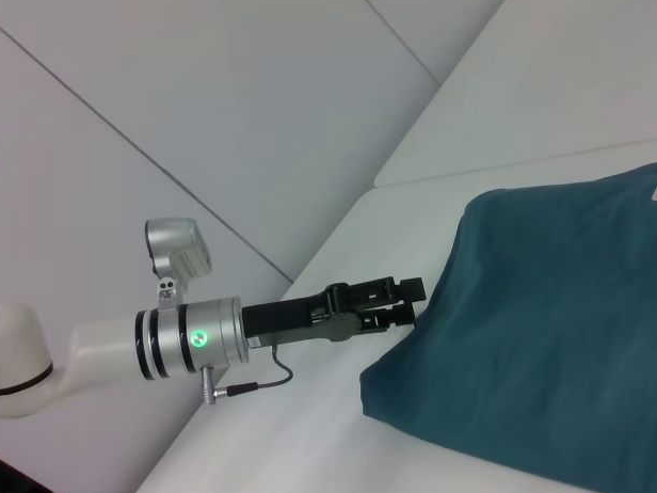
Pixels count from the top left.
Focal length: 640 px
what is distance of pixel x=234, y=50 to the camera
88.3 cm.
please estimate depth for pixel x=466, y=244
51.8 cm.
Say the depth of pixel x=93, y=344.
50.0 cm.
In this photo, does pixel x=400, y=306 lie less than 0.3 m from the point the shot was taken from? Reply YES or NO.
NO.
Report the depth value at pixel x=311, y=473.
54.6 cm.
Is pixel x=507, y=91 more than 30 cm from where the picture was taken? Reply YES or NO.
YES.
